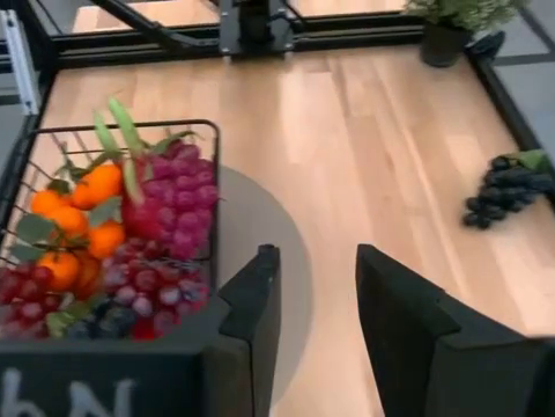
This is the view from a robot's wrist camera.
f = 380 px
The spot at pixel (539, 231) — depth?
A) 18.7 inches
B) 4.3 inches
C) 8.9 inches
A)
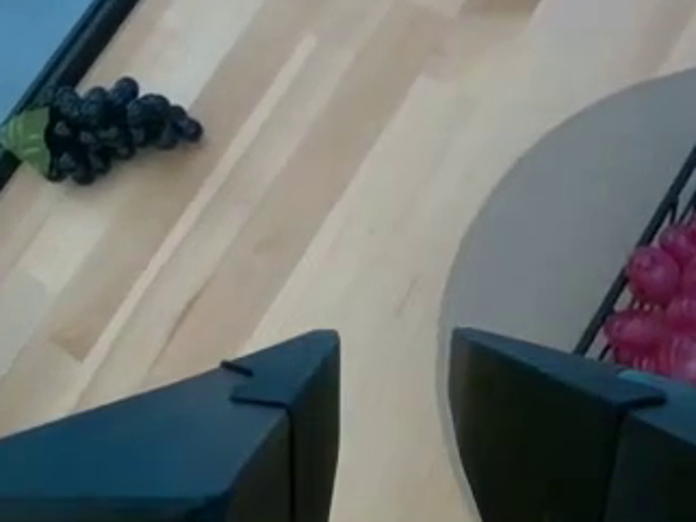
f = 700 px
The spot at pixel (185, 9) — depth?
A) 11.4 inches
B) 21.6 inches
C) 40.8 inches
B)
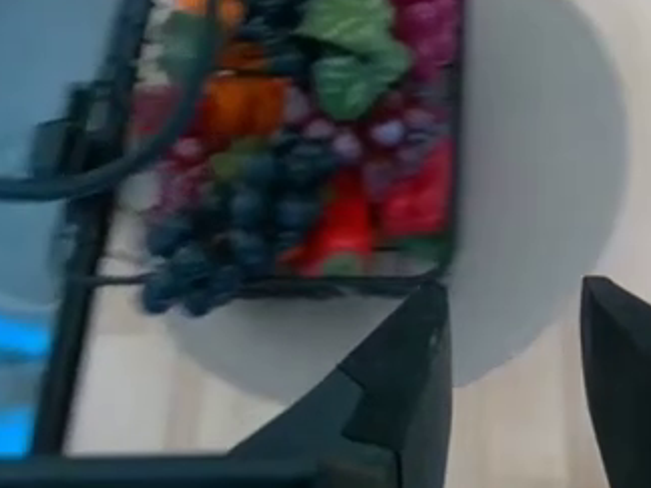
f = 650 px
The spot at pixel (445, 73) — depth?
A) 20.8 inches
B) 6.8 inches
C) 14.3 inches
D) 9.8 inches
C)
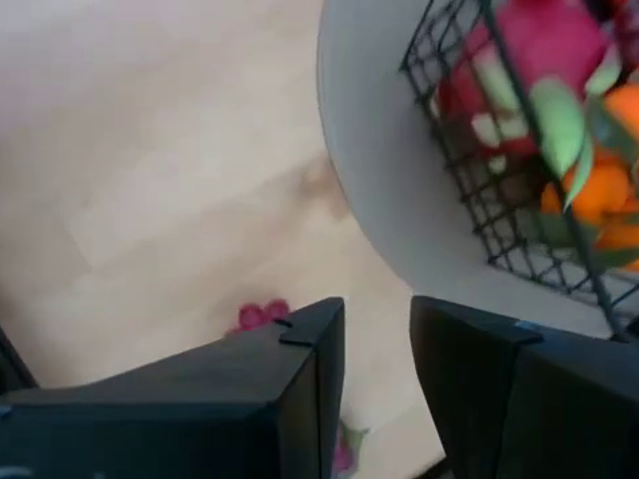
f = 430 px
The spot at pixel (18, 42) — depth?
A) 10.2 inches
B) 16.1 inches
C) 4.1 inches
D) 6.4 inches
A)
